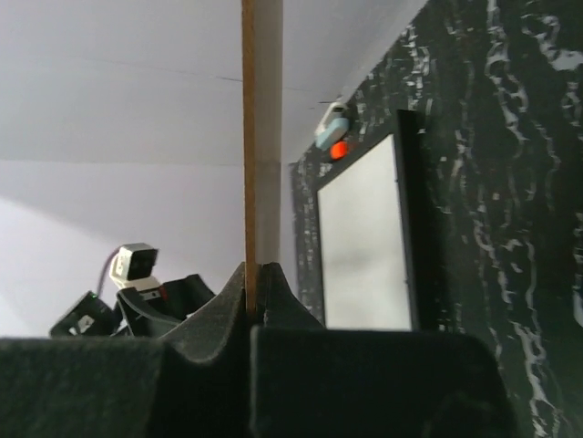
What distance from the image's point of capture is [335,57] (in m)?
0.621

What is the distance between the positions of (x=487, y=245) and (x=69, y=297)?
2.950 ft

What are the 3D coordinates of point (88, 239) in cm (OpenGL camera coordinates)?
(-49.6, -5.0, -94.5)

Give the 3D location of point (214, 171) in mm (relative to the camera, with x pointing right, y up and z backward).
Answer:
(-209, 129, -1065)

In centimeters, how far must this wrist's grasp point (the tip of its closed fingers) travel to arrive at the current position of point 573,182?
27.5

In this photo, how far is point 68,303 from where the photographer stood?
90.6 centimetres

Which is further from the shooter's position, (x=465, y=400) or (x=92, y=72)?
(x=92, y=72)

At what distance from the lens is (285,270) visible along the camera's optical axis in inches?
41.81

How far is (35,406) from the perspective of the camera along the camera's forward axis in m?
0.029

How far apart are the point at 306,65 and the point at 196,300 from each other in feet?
1.330

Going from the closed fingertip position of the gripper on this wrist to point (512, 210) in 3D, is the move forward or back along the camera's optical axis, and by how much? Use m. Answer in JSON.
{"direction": "forward", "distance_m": 0.208}

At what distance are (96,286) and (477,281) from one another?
2.787ft

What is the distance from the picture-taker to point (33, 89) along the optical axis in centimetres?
66.7

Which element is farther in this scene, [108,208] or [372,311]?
[108,208]

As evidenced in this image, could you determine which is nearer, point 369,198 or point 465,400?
point 465,400

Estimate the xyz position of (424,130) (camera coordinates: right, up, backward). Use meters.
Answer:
(0.161, 0.107, -0.486)

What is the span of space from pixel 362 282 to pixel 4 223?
2.772 feet

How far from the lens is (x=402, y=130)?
49.1 cm

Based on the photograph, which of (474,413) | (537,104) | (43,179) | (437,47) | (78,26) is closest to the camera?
(474,413)

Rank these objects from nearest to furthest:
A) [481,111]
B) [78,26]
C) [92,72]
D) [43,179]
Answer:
[481,111] → [78,26] → [92,72] → [43,179]

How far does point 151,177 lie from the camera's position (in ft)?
3.335

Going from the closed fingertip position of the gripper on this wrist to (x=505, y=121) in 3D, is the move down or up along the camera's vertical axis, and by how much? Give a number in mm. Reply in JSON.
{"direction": "up", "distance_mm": 107}

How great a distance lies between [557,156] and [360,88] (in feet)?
1.299

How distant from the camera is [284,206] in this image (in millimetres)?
1113

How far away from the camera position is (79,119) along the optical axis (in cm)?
77.8

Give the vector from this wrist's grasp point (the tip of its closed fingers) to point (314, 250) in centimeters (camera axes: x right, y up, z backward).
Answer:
(6.4, -5.1, -73.2)

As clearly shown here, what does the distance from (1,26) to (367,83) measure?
1.736 ft
